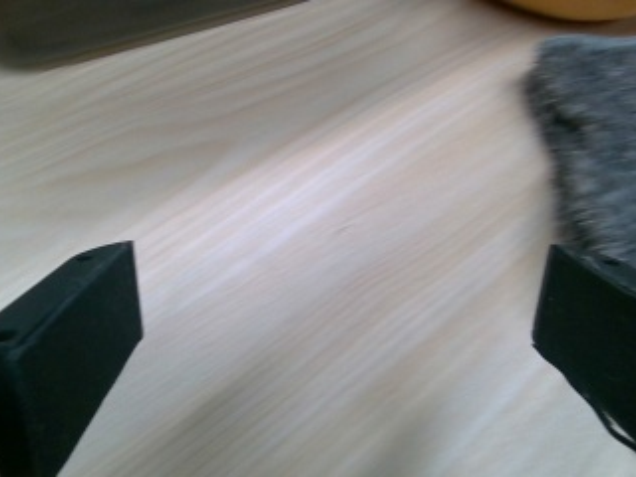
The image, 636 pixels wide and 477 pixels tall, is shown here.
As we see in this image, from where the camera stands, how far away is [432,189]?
0.170 metres

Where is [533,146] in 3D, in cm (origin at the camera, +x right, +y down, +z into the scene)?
(9.2, -3.9, 18.8)

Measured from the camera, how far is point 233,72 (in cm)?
19.7

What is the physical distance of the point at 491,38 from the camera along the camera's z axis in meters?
0.230

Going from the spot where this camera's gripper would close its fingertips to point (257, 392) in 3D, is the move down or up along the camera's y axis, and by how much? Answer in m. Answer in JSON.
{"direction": "down", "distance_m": 0.037}

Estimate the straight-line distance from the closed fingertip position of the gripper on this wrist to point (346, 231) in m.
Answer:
0.043

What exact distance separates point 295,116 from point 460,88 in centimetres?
8.1

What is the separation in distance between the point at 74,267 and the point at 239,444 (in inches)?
2.65

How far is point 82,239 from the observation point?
14.3 centimetres

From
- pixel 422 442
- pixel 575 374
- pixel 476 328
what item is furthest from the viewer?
pixel 476 328

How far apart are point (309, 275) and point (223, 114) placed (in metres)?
0.084

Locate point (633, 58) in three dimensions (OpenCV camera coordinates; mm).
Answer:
(133, -76, 187)

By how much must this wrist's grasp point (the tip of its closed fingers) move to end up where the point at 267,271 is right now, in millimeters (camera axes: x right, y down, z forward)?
(-21, 3, 30)

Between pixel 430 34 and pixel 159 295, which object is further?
pixel 430 34

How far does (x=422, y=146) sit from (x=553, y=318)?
110 mm

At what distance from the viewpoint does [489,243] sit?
15.8 cm

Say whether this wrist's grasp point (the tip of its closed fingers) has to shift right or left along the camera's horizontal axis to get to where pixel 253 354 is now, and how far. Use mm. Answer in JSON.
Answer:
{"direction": "left", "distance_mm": 24}

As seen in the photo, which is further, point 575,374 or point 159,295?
point 159,295

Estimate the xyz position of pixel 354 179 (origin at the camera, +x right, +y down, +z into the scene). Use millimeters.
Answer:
(14, -23, 168)

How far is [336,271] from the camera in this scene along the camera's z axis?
146mm

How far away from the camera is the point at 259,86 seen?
7.61 inches

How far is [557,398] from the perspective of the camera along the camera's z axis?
5.08 inches

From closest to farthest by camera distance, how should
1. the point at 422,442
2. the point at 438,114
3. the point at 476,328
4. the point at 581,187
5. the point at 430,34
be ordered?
1. the point at 422,442
2. the point at 476,328
3. the point at 581,187
4. the point at 438,114
5. the point at 430,34

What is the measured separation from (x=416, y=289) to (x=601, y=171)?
0.276 ft

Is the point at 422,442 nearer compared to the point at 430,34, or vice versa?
the point at 422,442

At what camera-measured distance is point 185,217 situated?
152mm

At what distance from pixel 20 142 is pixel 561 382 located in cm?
20.9
